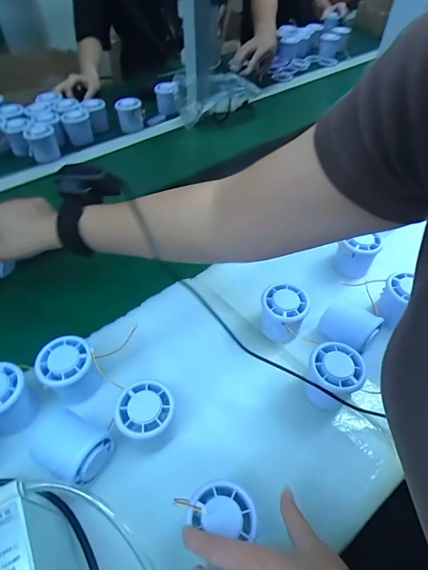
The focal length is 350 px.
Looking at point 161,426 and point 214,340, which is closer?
point 161,426

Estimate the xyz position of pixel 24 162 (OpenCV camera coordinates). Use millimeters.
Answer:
(-404, -261, 755)

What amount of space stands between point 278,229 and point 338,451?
0.795ft

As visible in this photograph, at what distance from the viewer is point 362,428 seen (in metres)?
0.37

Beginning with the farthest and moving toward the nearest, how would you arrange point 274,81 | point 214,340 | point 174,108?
point 274,81 > point 174,108 > point 214,340

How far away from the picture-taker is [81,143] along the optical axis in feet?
2.56

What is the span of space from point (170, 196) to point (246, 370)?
221 millimetres

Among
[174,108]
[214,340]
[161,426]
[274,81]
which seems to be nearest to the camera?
[161,426]

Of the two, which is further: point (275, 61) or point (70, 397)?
point (275, 61)

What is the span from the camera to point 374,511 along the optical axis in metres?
0.33

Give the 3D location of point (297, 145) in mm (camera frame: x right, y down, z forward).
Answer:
(58, -97, 244)

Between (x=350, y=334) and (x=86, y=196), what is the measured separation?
0.35 meters

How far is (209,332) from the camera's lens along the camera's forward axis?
0.46 meters

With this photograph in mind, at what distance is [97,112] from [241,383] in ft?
2.22

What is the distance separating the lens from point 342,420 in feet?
1.25

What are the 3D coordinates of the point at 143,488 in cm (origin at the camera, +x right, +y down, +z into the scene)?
(-6.7, 19.2, 33.2)

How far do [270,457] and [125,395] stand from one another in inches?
6.31

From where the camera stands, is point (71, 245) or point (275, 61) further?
point (275, 61)

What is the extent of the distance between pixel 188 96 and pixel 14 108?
38.0cm

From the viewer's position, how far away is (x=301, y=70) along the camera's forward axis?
106.9cm

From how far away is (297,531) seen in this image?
10.12 inches

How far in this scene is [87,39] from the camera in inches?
41.98

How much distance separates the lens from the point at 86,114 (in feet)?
2.50
